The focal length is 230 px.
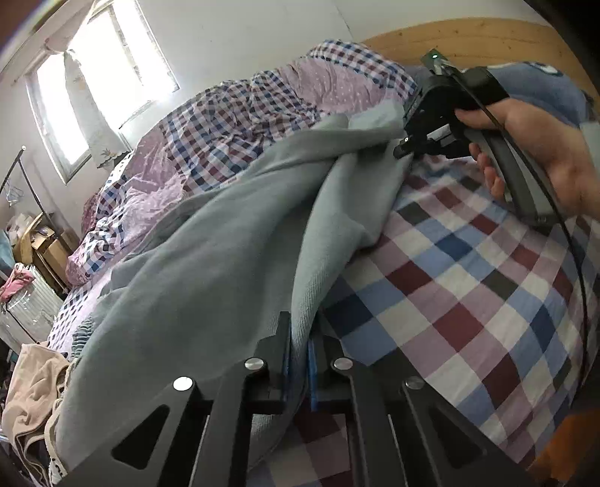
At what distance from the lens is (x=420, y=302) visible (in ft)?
0.42

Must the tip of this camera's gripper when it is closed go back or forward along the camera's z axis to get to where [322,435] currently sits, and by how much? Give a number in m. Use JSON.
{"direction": "back", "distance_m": 0.033}

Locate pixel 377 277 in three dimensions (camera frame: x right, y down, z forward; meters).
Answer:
(0.057, 0.012, 0.154)

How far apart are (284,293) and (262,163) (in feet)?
0.53

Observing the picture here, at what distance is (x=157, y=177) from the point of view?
679 mm

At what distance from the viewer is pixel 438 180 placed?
21.3 centimetres

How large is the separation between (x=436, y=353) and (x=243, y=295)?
12.5 cm

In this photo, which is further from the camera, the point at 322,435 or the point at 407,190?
the point at 407,190

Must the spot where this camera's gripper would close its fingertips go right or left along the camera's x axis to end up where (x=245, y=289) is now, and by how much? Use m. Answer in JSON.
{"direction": "left", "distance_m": 0.033}

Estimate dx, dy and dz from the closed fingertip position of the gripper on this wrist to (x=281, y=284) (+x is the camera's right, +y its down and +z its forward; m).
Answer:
(-0.009, -0.018, 0.028)

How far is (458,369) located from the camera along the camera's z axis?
0.297ft

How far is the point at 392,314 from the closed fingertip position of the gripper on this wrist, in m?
0.06

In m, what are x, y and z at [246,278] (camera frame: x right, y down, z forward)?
(-0.033, 0.012, 0.157)

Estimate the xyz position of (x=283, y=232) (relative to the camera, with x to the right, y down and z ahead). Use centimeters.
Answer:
(-1.0, -2.3, 18.8)

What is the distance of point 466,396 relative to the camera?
3.07 inches

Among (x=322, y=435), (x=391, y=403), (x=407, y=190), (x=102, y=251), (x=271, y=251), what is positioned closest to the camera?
(x=391, y=403)

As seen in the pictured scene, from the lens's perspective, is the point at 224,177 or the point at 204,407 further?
the point at 224,177

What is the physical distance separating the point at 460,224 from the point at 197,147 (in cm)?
80.8

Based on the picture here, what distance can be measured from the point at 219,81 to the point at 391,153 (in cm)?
123.8

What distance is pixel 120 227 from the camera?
552 mm

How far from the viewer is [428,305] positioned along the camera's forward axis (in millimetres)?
125

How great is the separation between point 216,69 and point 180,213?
1.22 metres

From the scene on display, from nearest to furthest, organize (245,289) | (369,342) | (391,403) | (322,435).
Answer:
(391,403) → (322,435) → (369,342) → (245,289)

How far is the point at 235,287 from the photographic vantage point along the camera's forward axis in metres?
0.15

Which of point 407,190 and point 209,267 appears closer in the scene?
point 209,267

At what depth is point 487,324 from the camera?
98 mm

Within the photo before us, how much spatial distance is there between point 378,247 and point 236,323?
11.8cm
